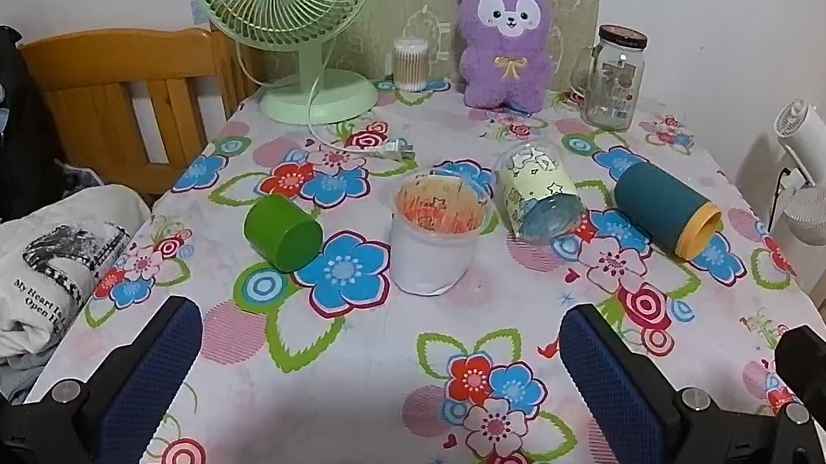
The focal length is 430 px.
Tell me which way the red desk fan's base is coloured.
The fan is pale green, not red.

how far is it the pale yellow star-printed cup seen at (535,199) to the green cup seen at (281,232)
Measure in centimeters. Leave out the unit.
20.8

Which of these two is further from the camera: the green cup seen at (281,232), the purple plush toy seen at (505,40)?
purple plush toy

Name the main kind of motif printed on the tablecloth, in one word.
Flowers

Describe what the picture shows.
Several cups, some upright and some on their sides, sit on a table with a flowered cloth, with a fan, a plush toy and a glass jar behind them and black gripper fingers in front.

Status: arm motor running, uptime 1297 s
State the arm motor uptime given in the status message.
The arm motor uptime is 1297 s.

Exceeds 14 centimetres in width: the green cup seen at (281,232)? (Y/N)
N

